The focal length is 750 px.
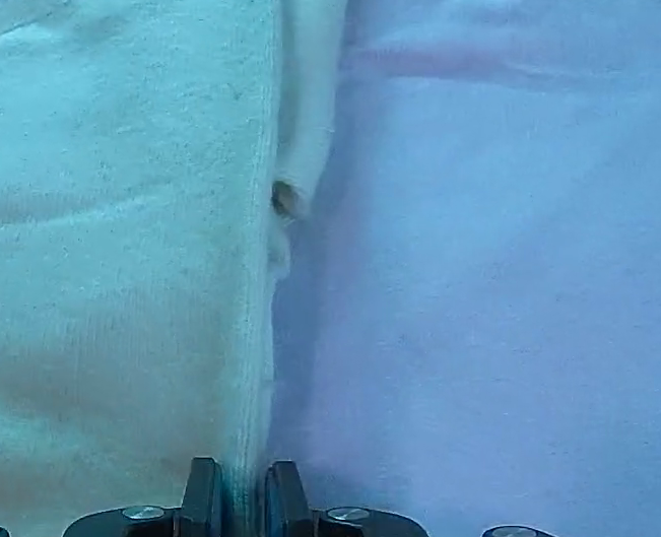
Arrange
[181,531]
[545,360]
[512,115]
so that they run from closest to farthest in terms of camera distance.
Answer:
[181,531]
[545,360]
[512,115]

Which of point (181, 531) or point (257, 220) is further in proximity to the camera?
point (257, 220)

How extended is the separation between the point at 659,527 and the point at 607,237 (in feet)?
0.252

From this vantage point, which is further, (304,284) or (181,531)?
(304,284)

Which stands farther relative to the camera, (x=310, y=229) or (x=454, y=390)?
(x=310, y=229)

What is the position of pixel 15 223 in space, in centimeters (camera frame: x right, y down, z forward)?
(-8.9, -1.3, 20.3)

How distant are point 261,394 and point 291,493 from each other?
0.050 m

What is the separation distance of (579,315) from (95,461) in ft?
0.386

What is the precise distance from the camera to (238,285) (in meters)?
0.185

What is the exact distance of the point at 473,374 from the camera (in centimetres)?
17.4

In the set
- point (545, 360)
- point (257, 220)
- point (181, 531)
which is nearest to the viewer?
point (181, 531)

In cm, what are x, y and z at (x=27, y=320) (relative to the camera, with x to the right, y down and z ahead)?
(-7.5, 1.3, 17.9)

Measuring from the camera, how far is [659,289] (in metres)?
0.177

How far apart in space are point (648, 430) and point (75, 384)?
0.428 feet

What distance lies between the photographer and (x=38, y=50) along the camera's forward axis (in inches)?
11.37

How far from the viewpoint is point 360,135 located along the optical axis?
229 mm

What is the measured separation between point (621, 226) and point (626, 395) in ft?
0.160

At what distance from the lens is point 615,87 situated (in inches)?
8.66

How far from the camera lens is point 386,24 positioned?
258mm

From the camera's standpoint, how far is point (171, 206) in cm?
20.6

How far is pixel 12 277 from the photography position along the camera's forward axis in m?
0.188

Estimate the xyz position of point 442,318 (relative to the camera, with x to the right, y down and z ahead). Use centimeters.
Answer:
(2.8, 1.2, 18.5)

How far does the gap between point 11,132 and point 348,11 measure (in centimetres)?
13.0
